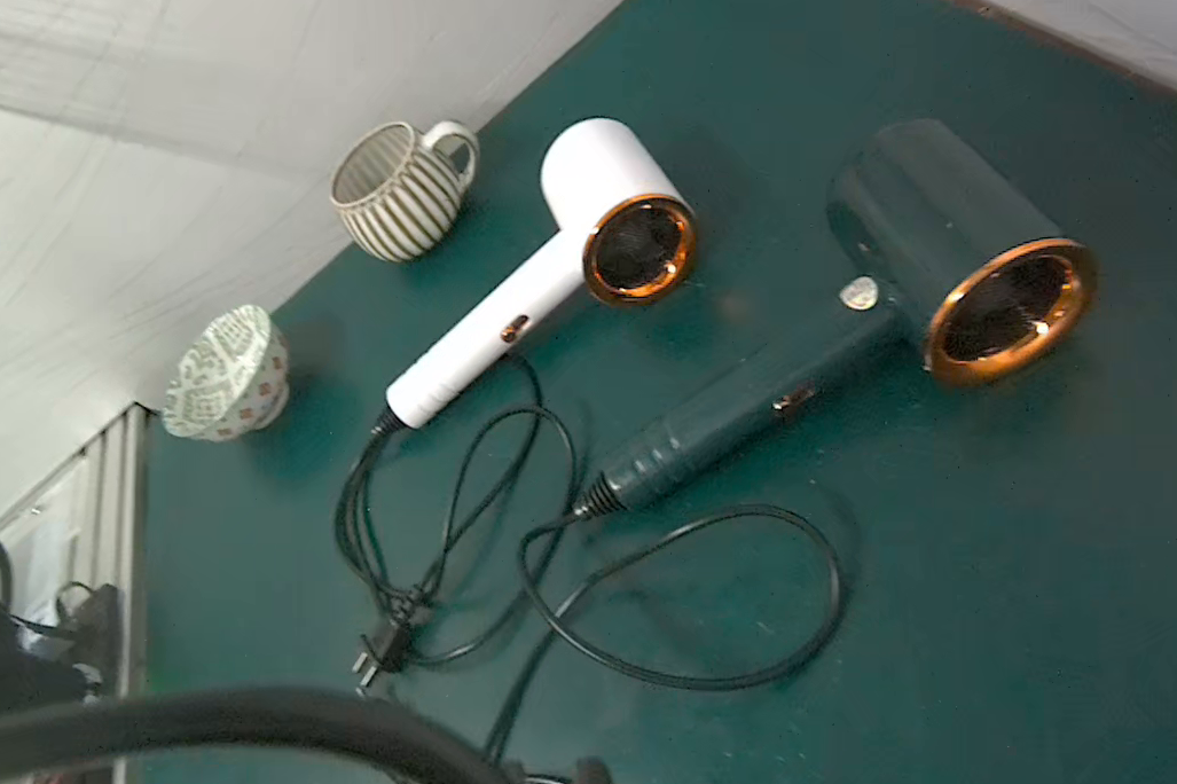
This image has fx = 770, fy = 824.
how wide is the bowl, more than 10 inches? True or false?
False.

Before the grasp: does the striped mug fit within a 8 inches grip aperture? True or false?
True.

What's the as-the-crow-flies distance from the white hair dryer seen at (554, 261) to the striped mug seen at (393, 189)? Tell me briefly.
About 7.3 inches, straight-line.

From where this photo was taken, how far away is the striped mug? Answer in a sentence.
That's 24.5 inches.

